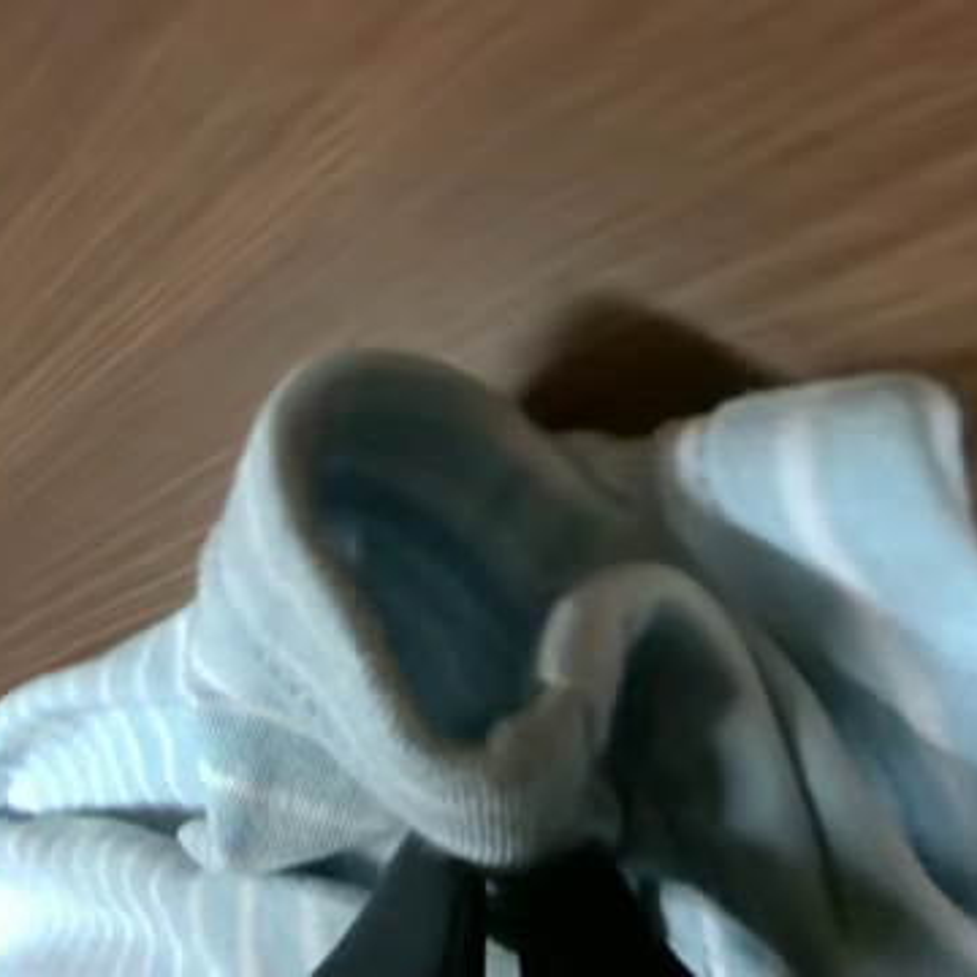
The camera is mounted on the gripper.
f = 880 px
Question: How far left or right of the fingertips is the garment at (671, 647)?
Answer: 0.014m to the right

